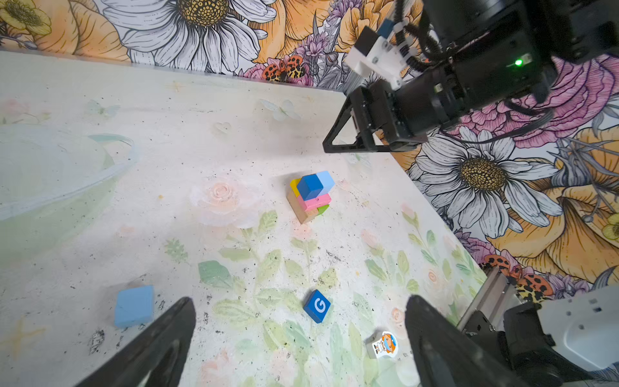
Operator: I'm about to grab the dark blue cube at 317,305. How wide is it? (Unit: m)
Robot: 0.032 m.
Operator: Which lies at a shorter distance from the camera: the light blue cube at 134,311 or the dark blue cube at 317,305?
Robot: The light blue cube.
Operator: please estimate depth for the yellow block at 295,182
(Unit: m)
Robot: 0.404 m.
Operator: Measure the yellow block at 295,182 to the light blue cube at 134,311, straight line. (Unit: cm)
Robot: 27.2 cm.
